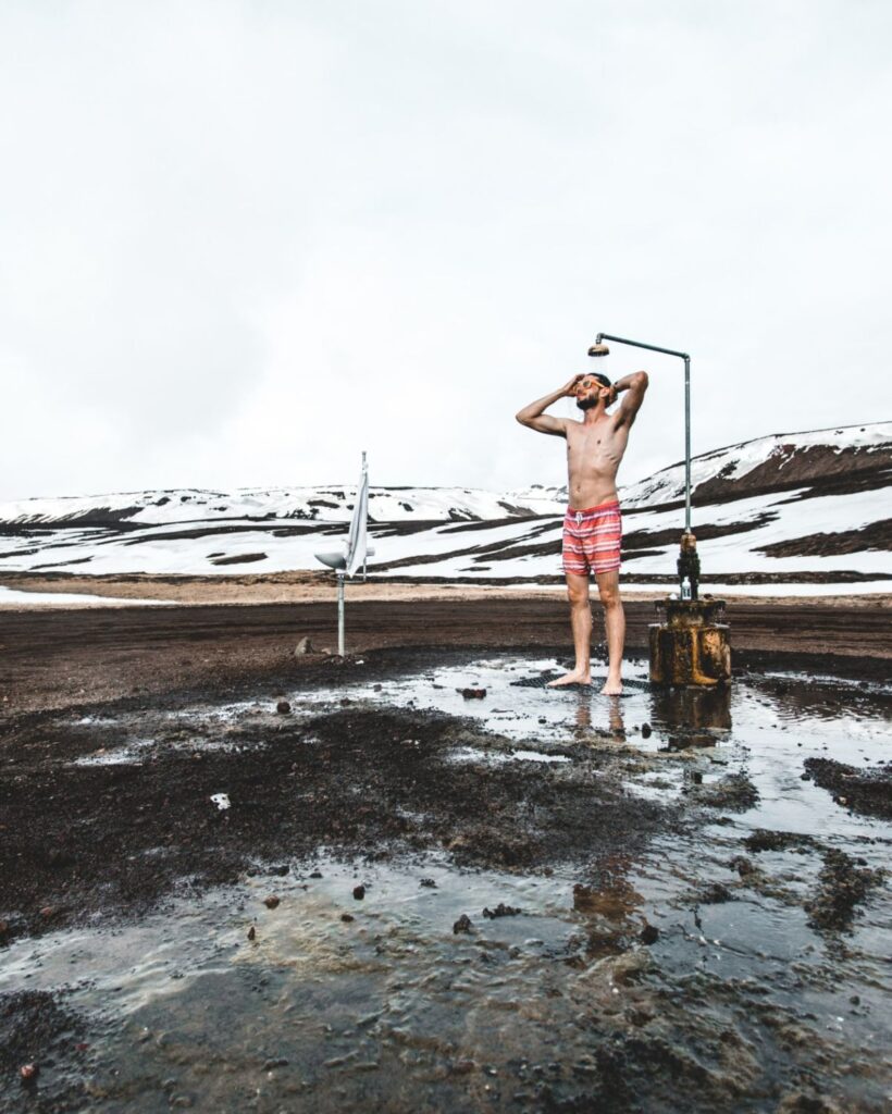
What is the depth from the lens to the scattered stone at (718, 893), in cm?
302.9
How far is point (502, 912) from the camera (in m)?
2.916
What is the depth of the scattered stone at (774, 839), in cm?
360.4
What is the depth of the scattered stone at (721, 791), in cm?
437.1
